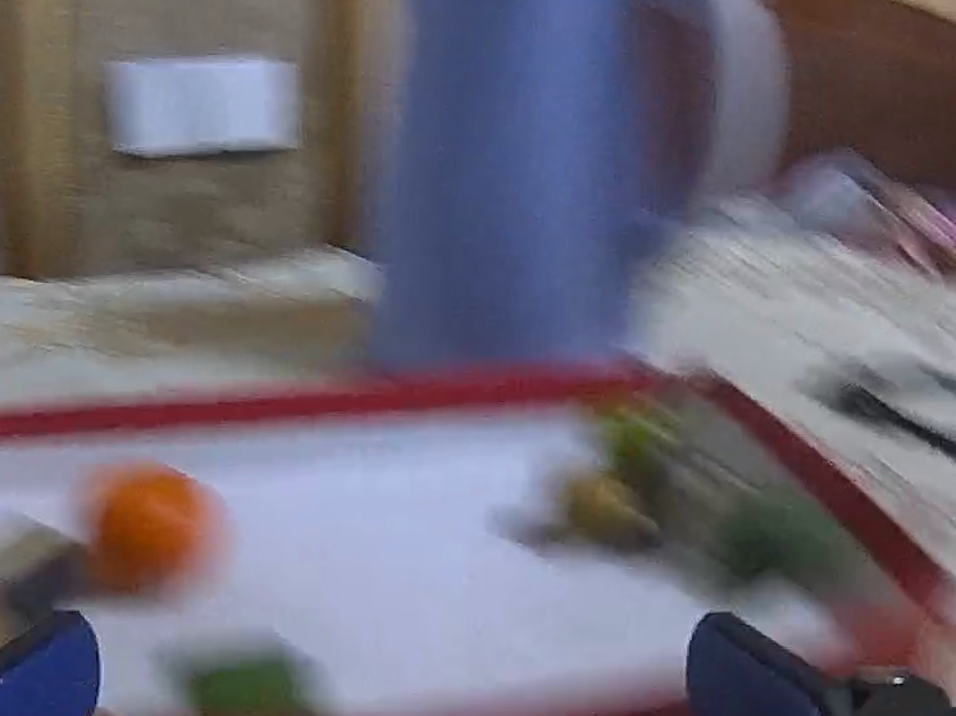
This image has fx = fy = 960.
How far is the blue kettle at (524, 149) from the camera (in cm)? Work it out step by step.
Real span ~ 18.2 cm
Endpoints: (391, 135), (767, 175)
Span in the image = sqrt((767 - 391)**2 + (175 - 135)**2) = 378 px
Distance = focal length * real span / span in the image = 960 * 18.2 / 378 = 46.2 cm
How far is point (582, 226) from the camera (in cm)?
44.2
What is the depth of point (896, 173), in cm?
160.7
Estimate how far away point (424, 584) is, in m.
0.312
